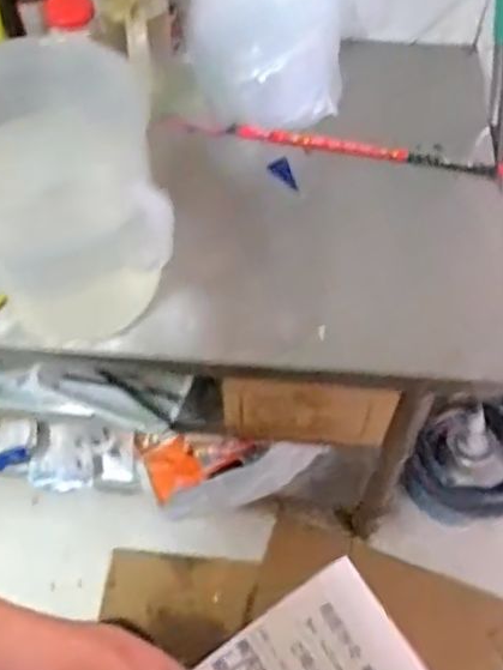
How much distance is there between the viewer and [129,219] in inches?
24.69

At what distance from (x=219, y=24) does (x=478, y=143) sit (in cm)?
36.7

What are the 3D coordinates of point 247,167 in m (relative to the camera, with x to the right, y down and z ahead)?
(-0.005, -0.205, 0.896)

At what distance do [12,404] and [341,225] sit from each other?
568 millimetres

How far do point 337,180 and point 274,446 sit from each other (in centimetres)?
51.8

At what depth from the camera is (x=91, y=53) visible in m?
0.658

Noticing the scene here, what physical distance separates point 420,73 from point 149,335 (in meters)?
0.572

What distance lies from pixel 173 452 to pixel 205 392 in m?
0.252

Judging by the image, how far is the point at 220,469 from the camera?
1274 millimetres

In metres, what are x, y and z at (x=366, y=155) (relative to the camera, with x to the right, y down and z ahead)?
(0.141, -0.221, 0.904)

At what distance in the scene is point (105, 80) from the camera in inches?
26.95

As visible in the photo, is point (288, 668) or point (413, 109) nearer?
point (288, 668)

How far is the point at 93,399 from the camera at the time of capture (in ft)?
3.537

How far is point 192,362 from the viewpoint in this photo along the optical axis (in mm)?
779

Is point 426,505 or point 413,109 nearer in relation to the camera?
point 413,109

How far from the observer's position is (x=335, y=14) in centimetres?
99.7

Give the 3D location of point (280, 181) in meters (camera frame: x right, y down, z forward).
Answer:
(0.035, -0.187, 0.896)

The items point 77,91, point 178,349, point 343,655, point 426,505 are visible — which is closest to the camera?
point 343,655

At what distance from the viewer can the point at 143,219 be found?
0.627m

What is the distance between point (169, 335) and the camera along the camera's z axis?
77.3cm

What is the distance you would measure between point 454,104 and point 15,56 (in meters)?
0.651

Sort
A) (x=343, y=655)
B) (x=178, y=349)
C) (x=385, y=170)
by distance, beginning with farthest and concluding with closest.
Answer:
(x=385, y=170)
(x=178, y=349)
(x=343, y=655)

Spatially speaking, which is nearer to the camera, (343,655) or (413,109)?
(343,655)
